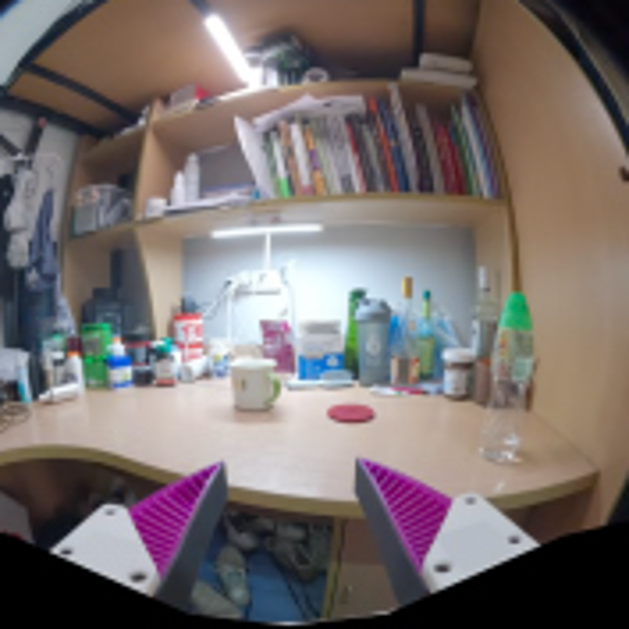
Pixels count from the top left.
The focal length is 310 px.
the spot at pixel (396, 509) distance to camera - 99 mm.
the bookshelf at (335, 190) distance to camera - 717 mm.
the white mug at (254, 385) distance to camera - 585 mm.
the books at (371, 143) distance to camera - 691 mm.
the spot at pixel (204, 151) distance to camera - 986 mm.
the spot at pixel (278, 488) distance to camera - 316 mm.
